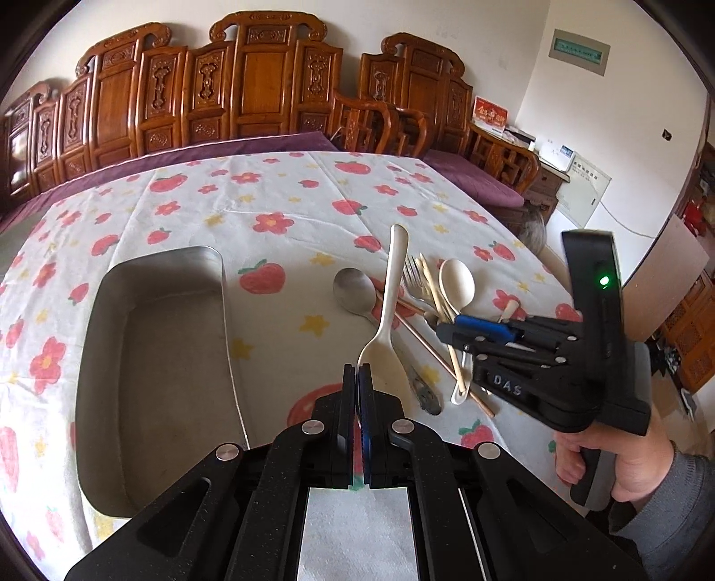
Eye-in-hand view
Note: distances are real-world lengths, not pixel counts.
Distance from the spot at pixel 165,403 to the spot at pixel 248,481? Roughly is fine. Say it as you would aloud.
One hundred fifty-nine millimetres.
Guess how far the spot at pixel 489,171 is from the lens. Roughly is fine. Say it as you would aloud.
One thousand two hundred nine millimetres.
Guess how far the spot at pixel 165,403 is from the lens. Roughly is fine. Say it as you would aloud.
One hundred sixty-four millimetres.
